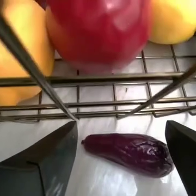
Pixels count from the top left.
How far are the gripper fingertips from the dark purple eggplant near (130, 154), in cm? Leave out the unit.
1.8
